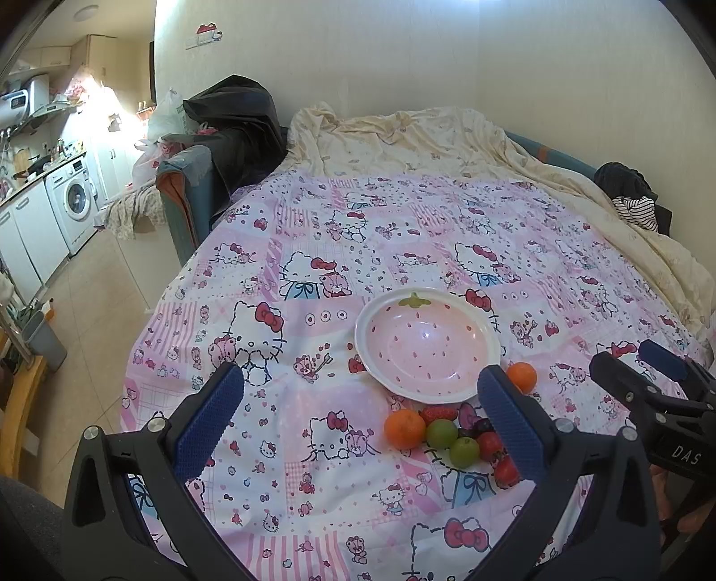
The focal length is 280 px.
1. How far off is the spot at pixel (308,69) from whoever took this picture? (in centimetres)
114.4 cm
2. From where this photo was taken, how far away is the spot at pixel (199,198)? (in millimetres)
470 mm
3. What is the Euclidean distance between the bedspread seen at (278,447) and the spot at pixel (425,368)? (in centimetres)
20.5 cm
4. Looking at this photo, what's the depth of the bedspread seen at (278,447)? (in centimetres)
23.3 cm
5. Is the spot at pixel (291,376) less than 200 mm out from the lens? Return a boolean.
false
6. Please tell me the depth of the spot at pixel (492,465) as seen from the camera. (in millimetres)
217 mm
